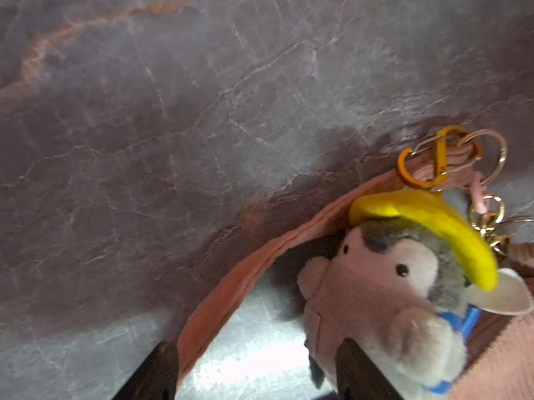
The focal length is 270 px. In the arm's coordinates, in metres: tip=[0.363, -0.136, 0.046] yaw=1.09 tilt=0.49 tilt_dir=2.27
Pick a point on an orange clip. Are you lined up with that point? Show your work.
Orange clip: pixel (456, 129)
Spot straight below the gripper: (240, 308)
Offset right in the image ~ 0.125 m
Offset up in the image ~ 0.088 m
Image right, in the arm's axes = (cos(yaw), sin(yaw)) = (cos(1.09), sin(1.09)) = (0.462, 0.887)
Image up, in the arm's axes = (-sin(yaw), cos(yaw)) = (-0.887, 0.462)
Move = offset right * image right + offset up * image up = 0.125 * (0.462, 0.887) + 0.088 * (-0.887, 0.462) = (-0.020, 0.152) m
Goal = tip + move = (0.363, -0.136) + (-0.020, 0.152) = (0.343, 0.016) m
Length of the move = sqrt((-0.020)**2 + 0.152**2) = 0.153 m
Lined up (within 0.02 m)? 0.153 >= 0.02, so no
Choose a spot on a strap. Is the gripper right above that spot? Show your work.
Strap: pixel (255, 265)
Spot straight below the gripper: (240, 308)
Offset right in the image ~ 0.005 m
Offset up in the image ~ 0.023 m
Image right, in the arm's axes = (cos(yaw), sin(yaw)) = (cos(1.09), sin(1.09)) = (0.462, 0.887)
Image up, in the arm's axes = (-sin(yaw), cos(yaw)) = (-0.887, 0.462)
Move = offset right * image right + offset up * image up = 0.005 * (0.462, 0.887) + 0.023 * (-0.887, 0.462) = (-0.018, 0.015) m
Goal = tip + move = (0.363, -0.136) + (-0.018, 0.015) = (0.345, -0.121) m
Length of the move = sqrt((-0.018)**2 + 0.015**2) = 0.023 m
Lined up (within 0.02 m)? 0.023 >= 0.02, so no
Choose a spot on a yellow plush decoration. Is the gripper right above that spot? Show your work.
Yellow plush decoration: pixel (419, 205)
Spot straight below the gripper: (240, 308)
Offset right in the image ~ 0.064 m
Offset up in the image ~ 0.049 m
Image right, in the arm's axes = (cos(yaw), sin(yaw)) = (cos(1.09), sin(1.09)) = (0.462, 0.887)
Image up, in the arm's axes = (-sin(yaw), cos(yaw)) = (-0.887, 0.462)
Move = offset right * image right + offset up * image up = 0.064 * (0.462, 0.887) + 0.049 * (-0.887, 0.462) = (-0.014, 0.079) m
Goal = tip + move = (0.363, -0.136) + (-0.014, 0.079) = (0.349, -0.057) m
Length of the move = sqrt((-0.014)**2 + 0.079**2) = 0.080 m
Lined up (within 0.02 m)? 0.080 >= 0.02, so no
